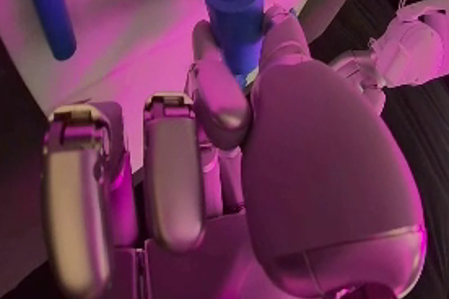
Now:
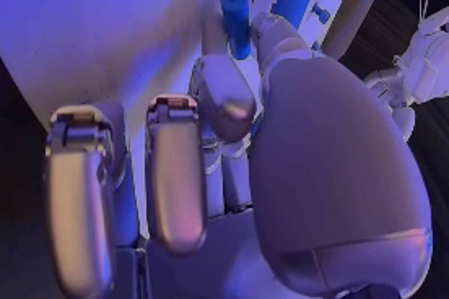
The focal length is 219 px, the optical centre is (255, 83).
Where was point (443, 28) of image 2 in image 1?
[420, 18]
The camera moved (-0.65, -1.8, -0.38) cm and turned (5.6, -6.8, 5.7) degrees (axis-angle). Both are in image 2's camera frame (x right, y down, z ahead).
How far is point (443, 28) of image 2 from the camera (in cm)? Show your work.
Match in image 1: (420, 18)
Lens distortion: too large to triangulate
Depth by eye: about 29.8 cm
